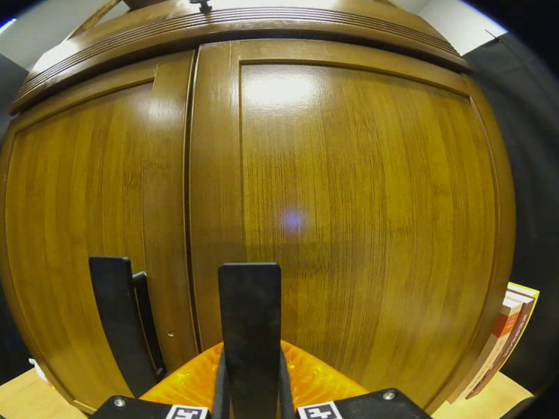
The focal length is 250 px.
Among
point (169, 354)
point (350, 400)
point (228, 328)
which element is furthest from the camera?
point (169, 354)

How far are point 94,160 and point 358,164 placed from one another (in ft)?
0.680

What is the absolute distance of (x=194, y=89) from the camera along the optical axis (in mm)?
156

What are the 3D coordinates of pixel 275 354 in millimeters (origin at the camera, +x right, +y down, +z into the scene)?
(0, 82, 100)

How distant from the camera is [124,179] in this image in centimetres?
15.5

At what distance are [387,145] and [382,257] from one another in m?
0.091

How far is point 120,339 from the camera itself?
0.111m

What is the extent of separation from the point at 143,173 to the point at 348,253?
158mm

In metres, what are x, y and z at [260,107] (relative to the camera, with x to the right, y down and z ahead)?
(-0.011, -0.082, 0.157)

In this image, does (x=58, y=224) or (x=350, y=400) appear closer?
(x=350, y=400)

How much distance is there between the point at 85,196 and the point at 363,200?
0.715ft

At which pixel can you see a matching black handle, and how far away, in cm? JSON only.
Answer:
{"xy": [120, 316], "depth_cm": 11.1}

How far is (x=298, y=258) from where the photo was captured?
0.153 metres

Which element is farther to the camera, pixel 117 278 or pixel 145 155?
pixel 145 155

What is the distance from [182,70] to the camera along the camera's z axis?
0.518 feet

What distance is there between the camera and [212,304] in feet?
0.480

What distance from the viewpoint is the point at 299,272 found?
15.2cm

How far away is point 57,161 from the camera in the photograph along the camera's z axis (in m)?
0.152
